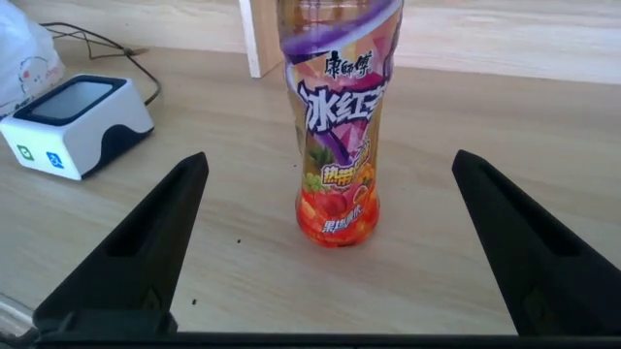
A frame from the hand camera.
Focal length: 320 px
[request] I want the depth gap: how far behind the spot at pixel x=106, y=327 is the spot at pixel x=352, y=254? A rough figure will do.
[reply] Roughly 16 centimetres.
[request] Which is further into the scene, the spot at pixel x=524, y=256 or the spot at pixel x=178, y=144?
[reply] The spot at pixel x=178, y=144 sits farther back.
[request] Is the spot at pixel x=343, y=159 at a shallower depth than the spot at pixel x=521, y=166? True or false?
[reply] true
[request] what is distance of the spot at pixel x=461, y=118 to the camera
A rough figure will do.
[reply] Looks like 34 centimetres.
